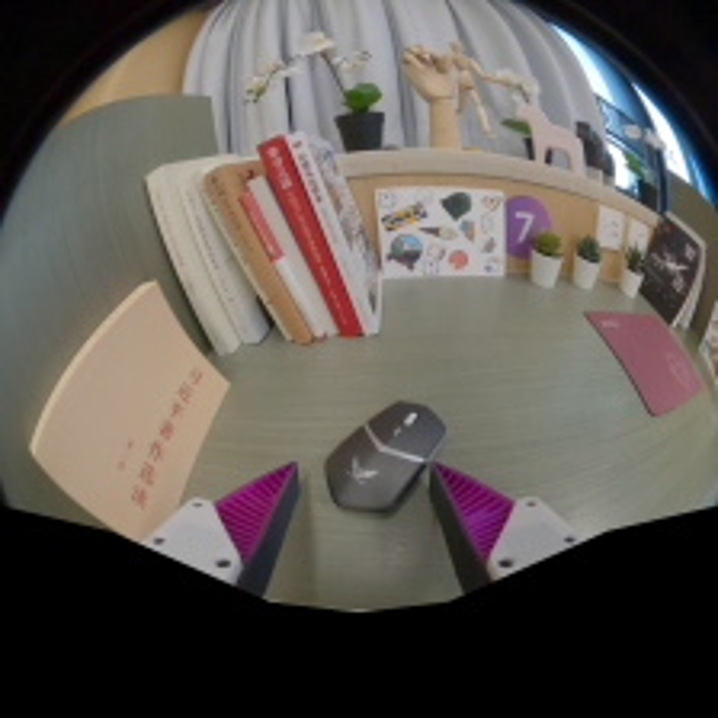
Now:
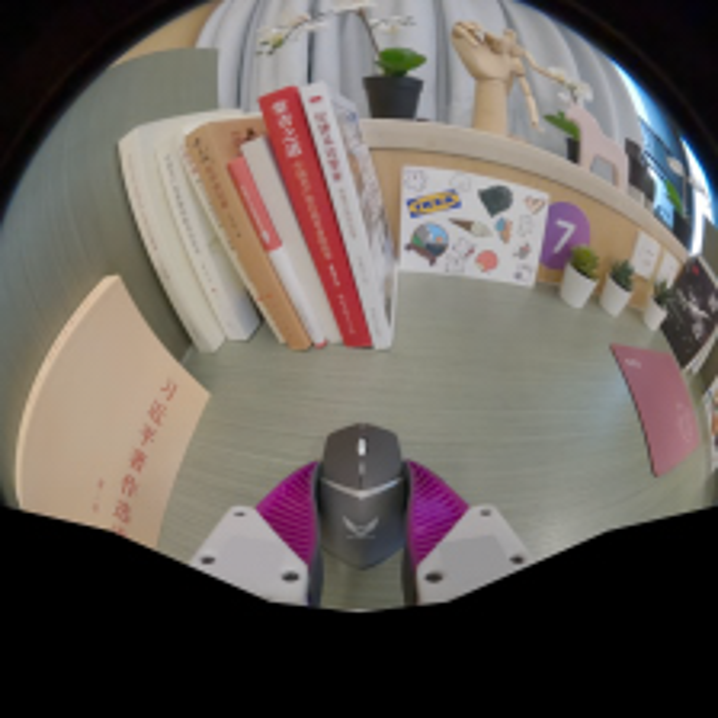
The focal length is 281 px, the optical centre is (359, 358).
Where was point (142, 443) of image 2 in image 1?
[171, 416]
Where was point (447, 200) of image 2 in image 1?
[415, 212]
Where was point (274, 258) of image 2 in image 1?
[278, 266]
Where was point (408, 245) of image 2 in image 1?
[388, 255]
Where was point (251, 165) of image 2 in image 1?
[256, 196]
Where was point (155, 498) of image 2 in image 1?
[179, 466]
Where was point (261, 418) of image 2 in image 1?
[274, 395]
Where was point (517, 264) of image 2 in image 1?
[486, 258]
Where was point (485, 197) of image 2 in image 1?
[447, 204]
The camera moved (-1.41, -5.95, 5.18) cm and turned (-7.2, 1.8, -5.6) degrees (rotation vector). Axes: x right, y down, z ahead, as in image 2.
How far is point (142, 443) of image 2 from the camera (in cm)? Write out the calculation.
In image 1: (171, 416)
Lens distortion: too large to triangulate
Estimated depth ≈ 16.6 cm
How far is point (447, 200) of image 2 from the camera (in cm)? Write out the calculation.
In image 1: (415, 212)
Lens distortion: too large to triangulate
Estimated depth ≈ 30.8 cm
